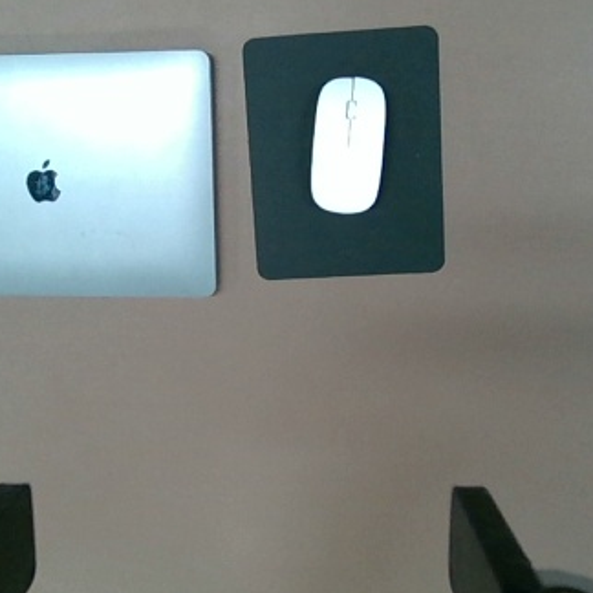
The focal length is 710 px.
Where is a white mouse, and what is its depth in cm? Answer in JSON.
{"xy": [350, 105], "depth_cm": 58.6}
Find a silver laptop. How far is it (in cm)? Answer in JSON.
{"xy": [43, 174], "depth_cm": 62.2}
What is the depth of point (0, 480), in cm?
68.1
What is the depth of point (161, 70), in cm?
59.8
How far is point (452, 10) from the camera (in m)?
0.585
